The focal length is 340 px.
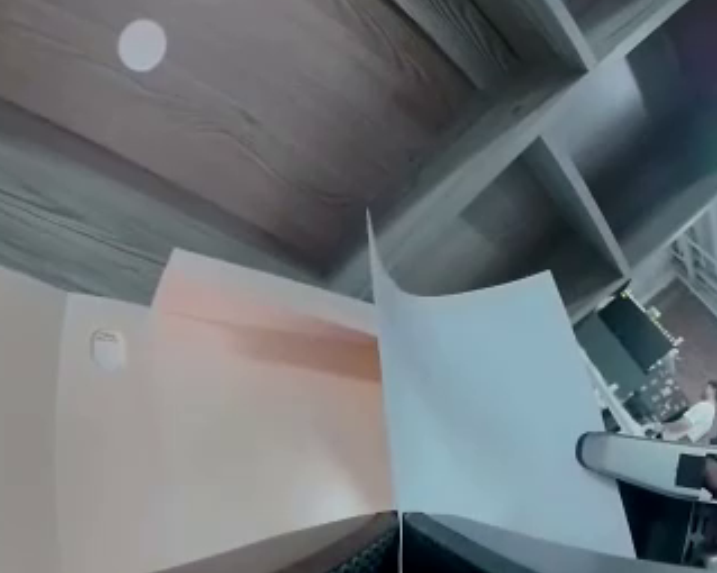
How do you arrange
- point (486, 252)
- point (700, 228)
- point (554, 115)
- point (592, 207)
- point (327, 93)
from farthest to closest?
point (700, 228) → point (486, 252) → point (327, 93) → point (592, 207) → point (554, 115)

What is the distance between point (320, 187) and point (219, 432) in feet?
0.958

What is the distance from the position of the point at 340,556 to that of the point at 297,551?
1.1 centimetres

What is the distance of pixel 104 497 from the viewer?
0.405 feet

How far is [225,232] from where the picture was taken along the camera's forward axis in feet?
1.193

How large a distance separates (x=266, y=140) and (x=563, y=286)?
1.366ft

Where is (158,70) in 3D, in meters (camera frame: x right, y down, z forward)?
(-0.197, -0.216, 0.296)

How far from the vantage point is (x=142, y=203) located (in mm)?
307

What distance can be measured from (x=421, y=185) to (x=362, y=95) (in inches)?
4.52

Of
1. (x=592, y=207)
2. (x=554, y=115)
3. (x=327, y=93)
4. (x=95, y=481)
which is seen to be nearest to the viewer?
(x=95, y=481)

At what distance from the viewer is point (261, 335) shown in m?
0.271

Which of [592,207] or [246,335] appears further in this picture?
[592,207]

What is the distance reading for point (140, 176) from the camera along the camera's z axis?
1.099 ft

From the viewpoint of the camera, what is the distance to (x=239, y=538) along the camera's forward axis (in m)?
0.148

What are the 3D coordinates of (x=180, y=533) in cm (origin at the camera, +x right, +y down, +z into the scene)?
(-9.2, 11.8, 13.3)

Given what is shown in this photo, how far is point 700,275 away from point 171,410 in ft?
15.307

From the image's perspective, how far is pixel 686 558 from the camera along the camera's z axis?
0.361ft

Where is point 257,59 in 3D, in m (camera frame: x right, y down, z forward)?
(-0.100, -0.222, 0.308)

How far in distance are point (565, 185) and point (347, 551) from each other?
0.355 m

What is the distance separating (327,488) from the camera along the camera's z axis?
0.668 feet

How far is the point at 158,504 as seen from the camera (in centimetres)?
13.7

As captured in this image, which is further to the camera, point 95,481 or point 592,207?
point 592,207
